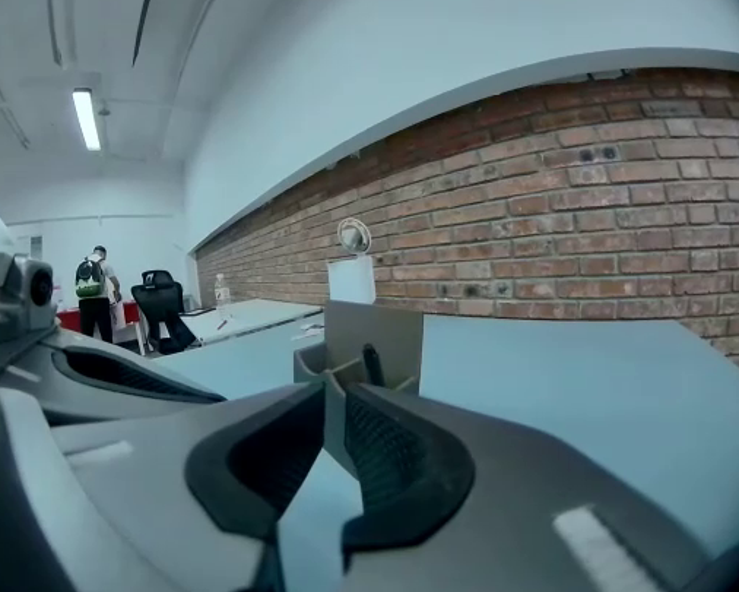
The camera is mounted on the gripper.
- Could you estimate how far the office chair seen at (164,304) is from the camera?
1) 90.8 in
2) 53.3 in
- 2)
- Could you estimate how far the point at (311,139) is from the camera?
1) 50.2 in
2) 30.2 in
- 2)
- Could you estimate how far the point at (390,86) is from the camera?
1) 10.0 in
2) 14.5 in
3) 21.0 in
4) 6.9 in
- 3)
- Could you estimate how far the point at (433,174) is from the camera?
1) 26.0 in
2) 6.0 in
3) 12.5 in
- 1)
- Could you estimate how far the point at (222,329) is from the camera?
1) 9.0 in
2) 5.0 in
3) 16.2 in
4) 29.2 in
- 4)
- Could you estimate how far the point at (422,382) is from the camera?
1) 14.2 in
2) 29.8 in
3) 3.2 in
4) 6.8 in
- 1)
